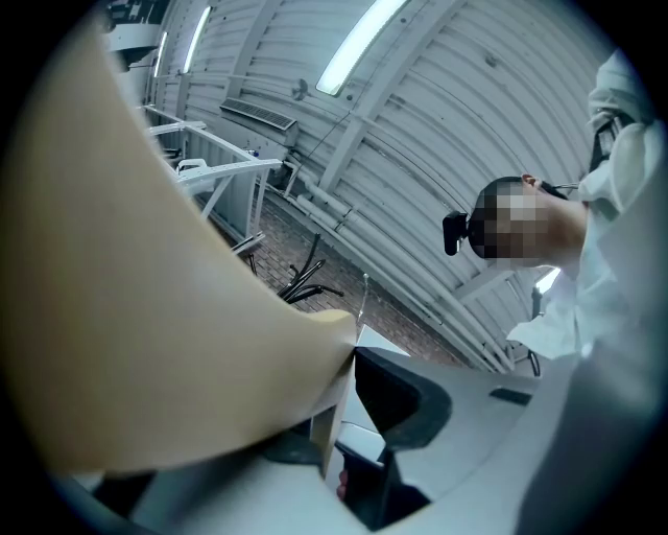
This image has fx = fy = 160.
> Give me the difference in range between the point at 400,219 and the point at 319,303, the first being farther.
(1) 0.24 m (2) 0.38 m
2
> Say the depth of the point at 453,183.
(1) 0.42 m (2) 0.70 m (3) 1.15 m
3
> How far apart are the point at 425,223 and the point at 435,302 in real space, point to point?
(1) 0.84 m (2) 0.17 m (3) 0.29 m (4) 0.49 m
1
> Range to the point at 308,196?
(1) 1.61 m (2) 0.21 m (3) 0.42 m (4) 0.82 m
1
